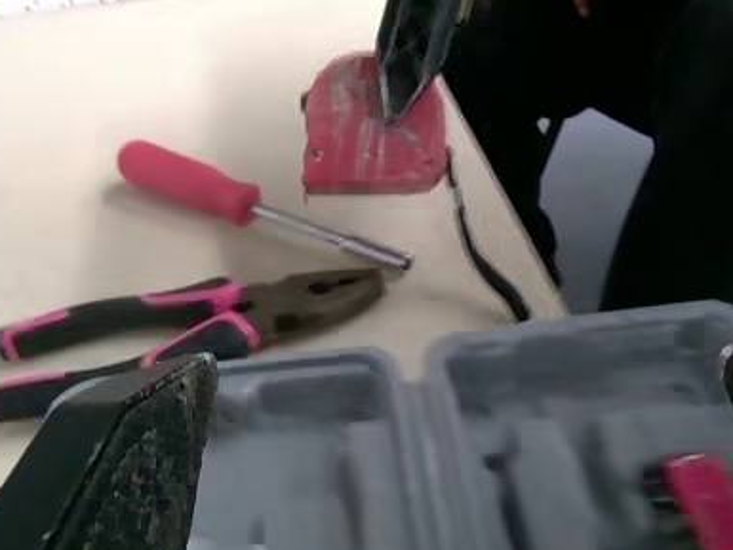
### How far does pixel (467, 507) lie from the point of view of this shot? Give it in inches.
around 8.5 inches

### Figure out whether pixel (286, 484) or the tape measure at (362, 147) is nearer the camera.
pixel (286, 484)

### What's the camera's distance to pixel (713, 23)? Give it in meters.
around 0.681 meters

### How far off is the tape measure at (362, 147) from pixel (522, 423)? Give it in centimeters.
around 15.1 centimeters

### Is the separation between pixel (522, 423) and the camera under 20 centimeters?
no

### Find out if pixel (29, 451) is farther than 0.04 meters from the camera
yes

